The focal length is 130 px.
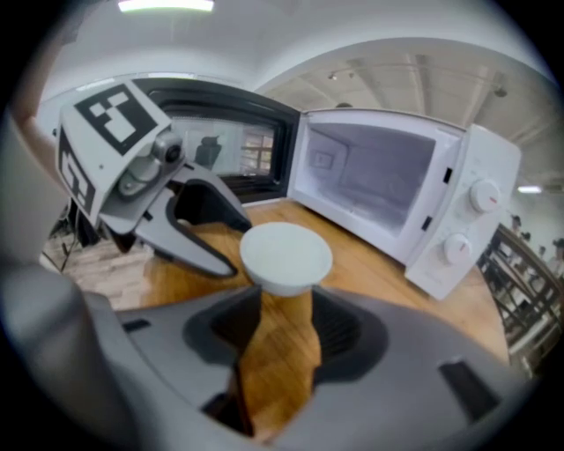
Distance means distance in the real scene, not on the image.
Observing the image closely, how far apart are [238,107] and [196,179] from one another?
0.599 ft

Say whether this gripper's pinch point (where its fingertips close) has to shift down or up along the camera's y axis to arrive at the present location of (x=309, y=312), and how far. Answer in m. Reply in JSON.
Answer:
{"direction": "down", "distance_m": 0.044}

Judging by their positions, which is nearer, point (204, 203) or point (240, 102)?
point (204, 203)

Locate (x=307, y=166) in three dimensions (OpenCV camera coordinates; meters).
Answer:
(0.062, -0.149, 0.346)

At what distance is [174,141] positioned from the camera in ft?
0.28

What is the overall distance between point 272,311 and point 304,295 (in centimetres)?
4.2

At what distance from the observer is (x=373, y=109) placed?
0.17m

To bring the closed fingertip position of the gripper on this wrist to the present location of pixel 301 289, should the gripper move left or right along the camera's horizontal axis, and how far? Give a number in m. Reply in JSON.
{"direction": "right", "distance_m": 0.022}

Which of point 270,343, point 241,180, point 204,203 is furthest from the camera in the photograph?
point 241,180

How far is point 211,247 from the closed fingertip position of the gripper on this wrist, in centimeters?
6.5

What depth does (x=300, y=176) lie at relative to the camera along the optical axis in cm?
35.3

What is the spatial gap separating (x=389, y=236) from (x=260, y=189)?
11.75 inches

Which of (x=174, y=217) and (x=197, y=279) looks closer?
(x=174, y=217)

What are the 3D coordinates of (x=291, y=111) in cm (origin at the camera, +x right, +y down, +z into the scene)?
(1.6, -25.6, 25.7)

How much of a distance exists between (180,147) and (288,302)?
0.624 ft

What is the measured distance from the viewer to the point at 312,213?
1.151 feet

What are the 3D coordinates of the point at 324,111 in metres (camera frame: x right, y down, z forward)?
(0.090, -0.246, 0.240)

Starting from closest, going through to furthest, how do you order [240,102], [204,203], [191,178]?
[191,178] < [204,203] < [240,102]

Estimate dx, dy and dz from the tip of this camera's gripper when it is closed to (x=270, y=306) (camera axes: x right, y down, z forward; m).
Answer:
(-0.007, 0.037, 0.021)

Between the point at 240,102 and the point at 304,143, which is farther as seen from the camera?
the point at 304,143

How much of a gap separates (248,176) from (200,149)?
12.4cm

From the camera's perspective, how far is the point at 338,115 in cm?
22.1

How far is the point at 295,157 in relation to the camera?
1.079ft

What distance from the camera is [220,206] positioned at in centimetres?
15.6

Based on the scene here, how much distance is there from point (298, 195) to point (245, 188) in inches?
5.72

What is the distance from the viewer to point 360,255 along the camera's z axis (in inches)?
8.84

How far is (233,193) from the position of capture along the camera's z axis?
0.28m
